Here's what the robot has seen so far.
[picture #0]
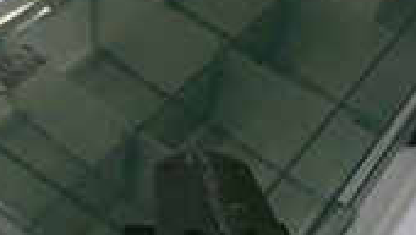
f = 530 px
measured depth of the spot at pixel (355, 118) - 17.7 centimetres
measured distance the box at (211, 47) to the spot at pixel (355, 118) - 5.6 centimetres
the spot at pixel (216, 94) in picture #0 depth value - 20.2 centimetres
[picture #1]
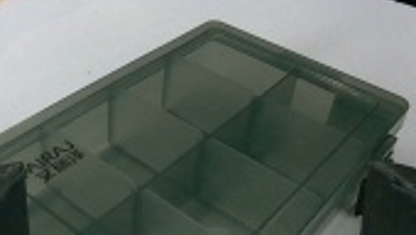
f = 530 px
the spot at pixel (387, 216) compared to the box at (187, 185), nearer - the spot at pixel (387, 216)
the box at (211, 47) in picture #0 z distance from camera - 19.4 centimetres
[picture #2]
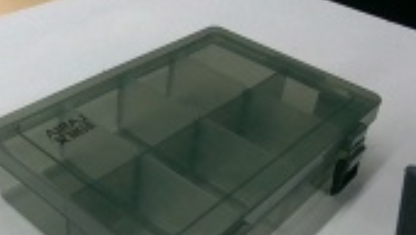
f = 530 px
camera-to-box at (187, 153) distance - 30.1 centimetres
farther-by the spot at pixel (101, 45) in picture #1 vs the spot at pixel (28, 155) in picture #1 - 16.5 centimetres
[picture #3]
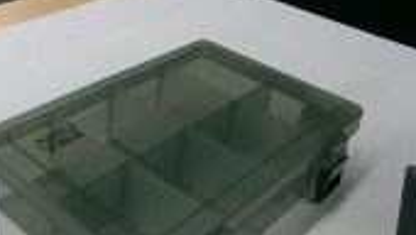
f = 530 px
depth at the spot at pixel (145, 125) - 33.0 centimetres
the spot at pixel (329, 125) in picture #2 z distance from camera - 30.1 centimetres
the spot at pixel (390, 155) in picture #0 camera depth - 19.4 centimetres
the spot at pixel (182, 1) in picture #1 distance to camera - 47.9 centimetres
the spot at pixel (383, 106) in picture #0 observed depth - 18.0 centimetres
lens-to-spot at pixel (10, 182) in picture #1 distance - 8.6 centimetres
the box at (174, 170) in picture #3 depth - 31.5 centimetres
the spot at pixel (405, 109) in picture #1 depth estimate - 29.0 centimetres
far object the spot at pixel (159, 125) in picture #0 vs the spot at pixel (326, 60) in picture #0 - the spot at pixel (326, 60) in picture #0
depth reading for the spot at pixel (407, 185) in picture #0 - 21.8 centimetres
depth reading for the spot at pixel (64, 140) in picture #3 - 27.9 centimetres
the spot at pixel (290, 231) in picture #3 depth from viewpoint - 30.7 centimetres
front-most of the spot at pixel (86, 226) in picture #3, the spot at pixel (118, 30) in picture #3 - the spot at pixel (86, 226) in picture #3
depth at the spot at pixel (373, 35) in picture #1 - 46.5 centimetres
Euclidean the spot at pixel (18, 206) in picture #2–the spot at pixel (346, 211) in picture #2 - 18.7 centimetres
